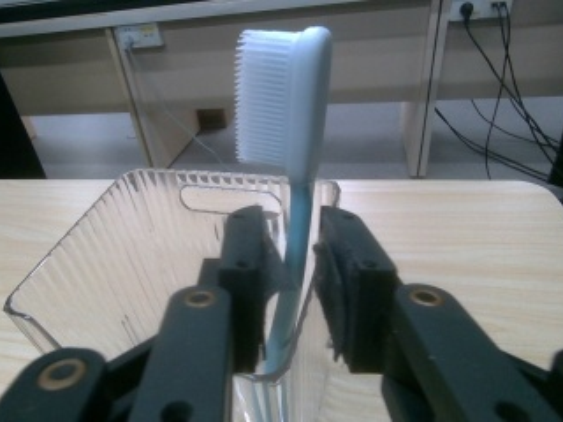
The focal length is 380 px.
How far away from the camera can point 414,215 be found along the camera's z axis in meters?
0.34

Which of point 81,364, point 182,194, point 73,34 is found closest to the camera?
point 81,364

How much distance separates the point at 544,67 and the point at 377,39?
1.745 feet

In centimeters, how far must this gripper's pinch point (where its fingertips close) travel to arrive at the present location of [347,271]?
3.6

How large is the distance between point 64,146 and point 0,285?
7.486 ft

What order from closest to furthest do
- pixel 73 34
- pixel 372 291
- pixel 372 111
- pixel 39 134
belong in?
pixel 372 291 → pixel 73 34 → pixel 372 111 → pixel 39 134

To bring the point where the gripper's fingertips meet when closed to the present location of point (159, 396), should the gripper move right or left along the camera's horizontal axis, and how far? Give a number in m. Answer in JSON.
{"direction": "left", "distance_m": 0.017}

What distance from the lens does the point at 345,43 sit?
1362mm

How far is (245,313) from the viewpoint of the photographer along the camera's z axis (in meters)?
0.08

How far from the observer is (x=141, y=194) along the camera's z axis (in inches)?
7.62

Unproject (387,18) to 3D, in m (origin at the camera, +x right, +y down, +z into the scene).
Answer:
(0.352, -0.640, 1.293)

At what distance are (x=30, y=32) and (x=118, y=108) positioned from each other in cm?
42.1

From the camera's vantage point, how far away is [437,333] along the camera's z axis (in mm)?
61

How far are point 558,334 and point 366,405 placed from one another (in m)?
0.12

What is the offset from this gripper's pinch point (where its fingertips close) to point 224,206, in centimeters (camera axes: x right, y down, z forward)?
(-3.0, -1.1, 7.8)

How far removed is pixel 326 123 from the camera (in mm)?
2171

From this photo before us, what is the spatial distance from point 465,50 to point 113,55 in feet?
4.25

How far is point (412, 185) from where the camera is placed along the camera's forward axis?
37.7 centimetres

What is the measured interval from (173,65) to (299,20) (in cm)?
53.0

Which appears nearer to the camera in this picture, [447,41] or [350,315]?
[350,315]

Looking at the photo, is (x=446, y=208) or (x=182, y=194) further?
(x=446, y=208)

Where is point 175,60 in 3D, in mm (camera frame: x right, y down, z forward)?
(-423, -597, 1485)

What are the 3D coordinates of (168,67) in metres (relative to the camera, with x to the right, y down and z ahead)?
(-0.458, -0.578, 1.507)

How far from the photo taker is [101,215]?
172 mm

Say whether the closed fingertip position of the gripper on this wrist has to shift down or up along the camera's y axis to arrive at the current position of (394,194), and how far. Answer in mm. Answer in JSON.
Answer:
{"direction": "up", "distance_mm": 24}

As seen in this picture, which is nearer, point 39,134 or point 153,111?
point 153,111

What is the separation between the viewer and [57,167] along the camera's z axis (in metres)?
2.00
